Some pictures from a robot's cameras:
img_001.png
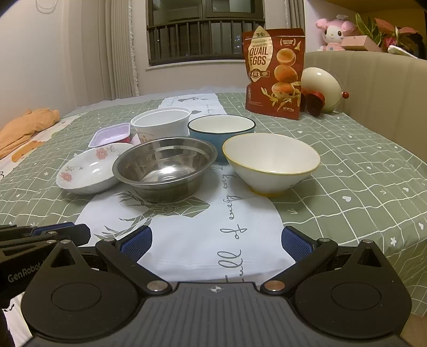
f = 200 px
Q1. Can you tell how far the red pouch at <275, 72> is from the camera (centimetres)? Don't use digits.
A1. Sixty-three centimetres.

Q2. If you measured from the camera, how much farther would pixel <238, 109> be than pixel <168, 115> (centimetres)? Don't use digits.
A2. Twenty-six centimetres.

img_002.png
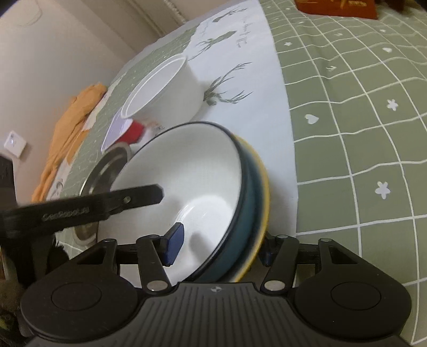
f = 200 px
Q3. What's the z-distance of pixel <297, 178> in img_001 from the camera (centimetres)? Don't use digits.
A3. Twenty-four centimetres.

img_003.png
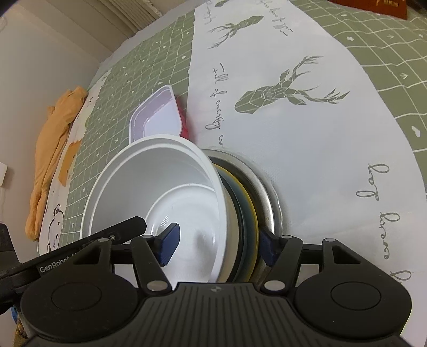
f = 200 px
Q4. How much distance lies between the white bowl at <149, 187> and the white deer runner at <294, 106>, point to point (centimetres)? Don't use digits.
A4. Twenty centimetres.

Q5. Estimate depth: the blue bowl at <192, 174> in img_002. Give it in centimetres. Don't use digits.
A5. Fifteen centimetres.

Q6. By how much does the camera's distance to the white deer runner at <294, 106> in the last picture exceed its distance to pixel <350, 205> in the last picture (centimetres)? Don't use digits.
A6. Seven centimetres.

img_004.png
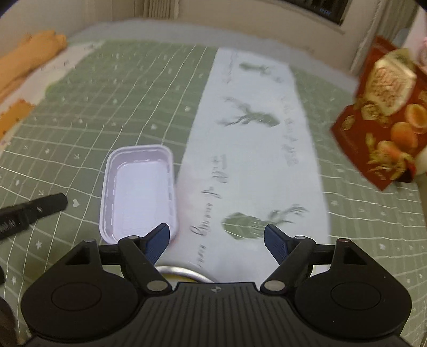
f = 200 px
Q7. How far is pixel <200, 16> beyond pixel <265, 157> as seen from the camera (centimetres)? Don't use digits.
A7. One hundred one centimetres.

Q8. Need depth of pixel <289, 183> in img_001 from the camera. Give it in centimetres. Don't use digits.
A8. Twenty-five centimetres.

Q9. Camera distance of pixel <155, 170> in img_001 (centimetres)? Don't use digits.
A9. Thirty-five centimetres.

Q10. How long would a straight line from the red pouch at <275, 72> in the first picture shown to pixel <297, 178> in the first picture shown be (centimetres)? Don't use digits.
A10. Fifty-six centimetres.

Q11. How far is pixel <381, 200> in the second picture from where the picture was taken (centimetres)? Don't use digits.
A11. Eleven centimetres.

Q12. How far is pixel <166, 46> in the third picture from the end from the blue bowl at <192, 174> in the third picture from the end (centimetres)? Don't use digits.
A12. Ninety-two centimetres.

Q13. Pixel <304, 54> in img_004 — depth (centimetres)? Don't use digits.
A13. Eighty-eight centimetres.

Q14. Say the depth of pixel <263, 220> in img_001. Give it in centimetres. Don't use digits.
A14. Twenty-five centimetres.

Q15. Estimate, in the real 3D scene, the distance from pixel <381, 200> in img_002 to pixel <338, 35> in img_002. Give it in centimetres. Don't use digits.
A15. Thirty centimetres.

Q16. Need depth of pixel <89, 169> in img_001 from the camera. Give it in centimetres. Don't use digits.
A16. Thirty-nine centimetres.

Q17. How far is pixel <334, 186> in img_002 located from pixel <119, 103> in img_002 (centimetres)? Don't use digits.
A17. Seventy-six centimetres.

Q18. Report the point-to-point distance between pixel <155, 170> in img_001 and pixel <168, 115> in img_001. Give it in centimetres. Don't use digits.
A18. Twenty-two centimetres.

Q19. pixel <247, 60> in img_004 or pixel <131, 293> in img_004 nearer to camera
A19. Pixel <131, 293> in img_004.

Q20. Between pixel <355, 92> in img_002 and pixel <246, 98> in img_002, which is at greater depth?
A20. Pixel <246, 98> in img_002.

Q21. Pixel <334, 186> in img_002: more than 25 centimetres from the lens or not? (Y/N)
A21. N.

